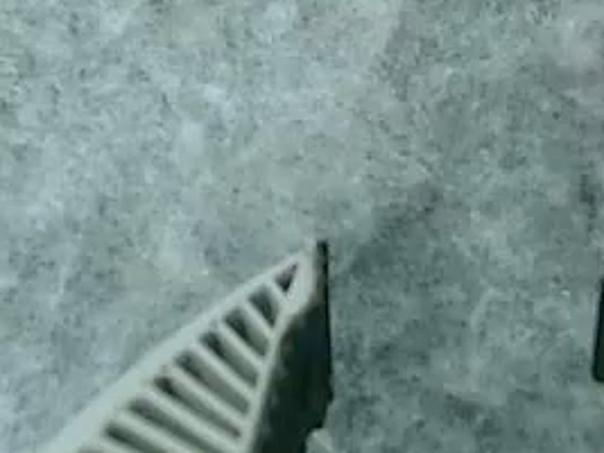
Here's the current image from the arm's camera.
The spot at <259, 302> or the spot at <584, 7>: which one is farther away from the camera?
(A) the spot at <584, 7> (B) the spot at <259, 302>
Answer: A
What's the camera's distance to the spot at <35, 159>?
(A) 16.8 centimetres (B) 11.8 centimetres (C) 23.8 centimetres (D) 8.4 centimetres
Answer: A
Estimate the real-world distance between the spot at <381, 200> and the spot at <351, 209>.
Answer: 0.5 centimetres
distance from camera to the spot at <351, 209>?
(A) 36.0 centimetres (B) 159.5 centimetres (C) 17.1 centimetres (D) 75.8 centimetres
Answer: C
